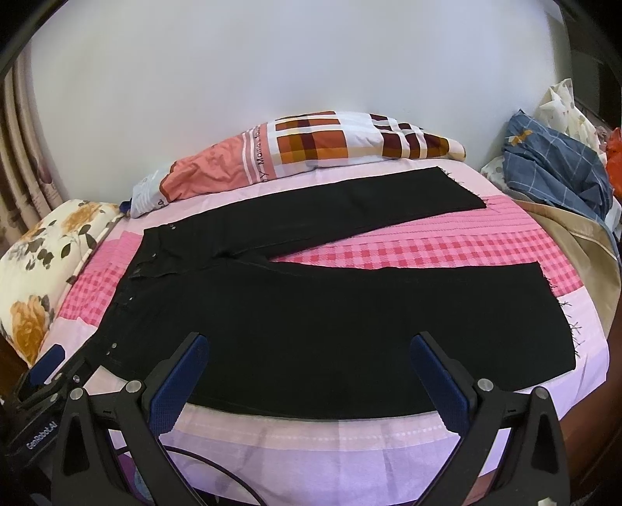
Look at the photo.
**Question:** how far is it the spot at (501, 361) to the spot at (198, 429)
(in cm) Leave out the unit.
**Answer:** 33.2

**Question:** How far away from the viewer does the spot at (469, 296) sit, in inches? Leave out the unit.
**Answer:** 9.8

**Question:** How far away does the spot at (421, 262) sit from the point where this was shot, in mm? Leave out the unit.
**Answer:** 315

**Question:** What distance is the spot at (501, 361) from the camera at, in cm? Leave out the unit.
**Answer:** 18.0

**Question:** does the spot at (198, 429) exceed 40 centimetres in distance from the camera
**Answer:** No

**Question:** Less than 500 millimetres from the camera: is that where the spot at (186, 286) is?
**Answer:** Yes

